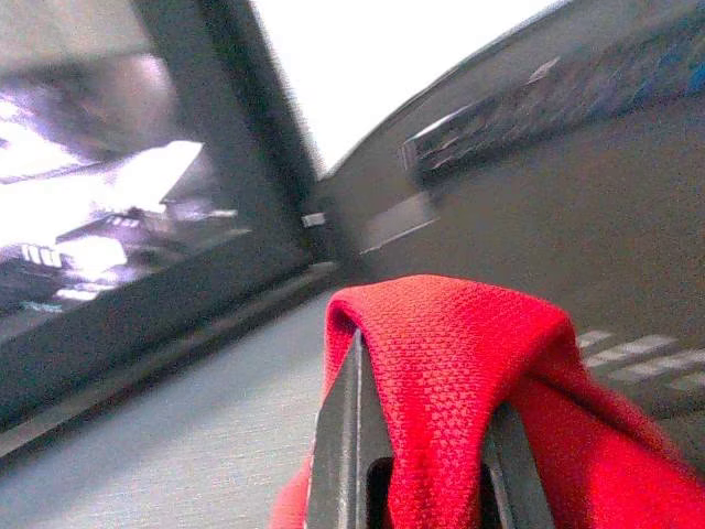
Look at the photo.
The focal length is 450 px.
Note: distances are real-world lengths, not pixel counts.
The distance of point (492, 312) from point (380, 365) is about 2.4 cm.
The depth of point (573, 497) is 7.3 cm.
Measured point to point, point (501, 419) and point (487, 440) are 0.5 cm apart.
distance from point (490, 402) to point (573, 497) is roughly 2.4 cm
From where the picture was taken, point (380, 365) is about 7.5 cm away.
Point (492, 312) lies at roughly 8.2 cm from the camera.
